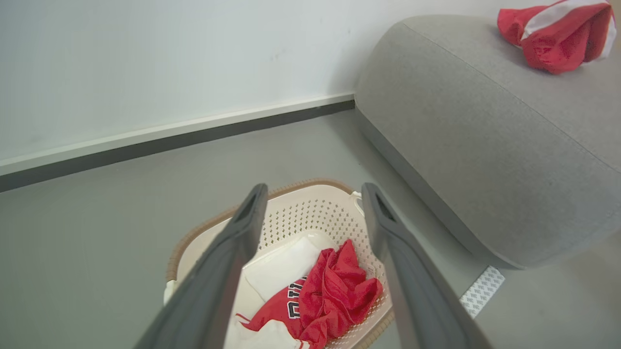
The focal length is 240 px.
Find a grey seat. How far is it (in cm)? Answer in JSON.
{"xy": [485, 145], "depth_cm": 38.0}
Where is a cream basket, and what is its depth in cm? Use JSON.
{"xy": [311, 213], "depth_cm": 44.2}
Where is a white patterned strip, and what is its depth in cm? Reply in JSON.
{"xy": [482, 290], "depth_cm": 47.9}
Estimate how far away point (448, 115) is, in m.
0.419
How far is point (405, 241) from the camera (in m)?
0.082
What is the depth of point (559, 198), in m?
0.321
